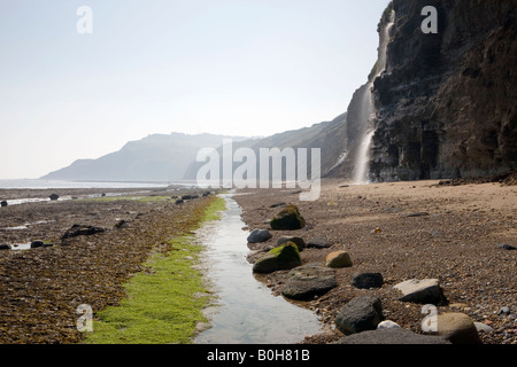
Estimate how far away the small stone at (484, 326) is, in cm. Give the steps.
Opposite edges: (475, 326), (492, 328)
Real size ≈ 33.6 cm
Apparent size = √((492 − 475)² + (328 − 326)²) = 17 px
Focal length ≈ 370 px
Distance = focal length × real size ÷ apparent size = 370 × 33.6 ÷ 17 = 731.3 cm
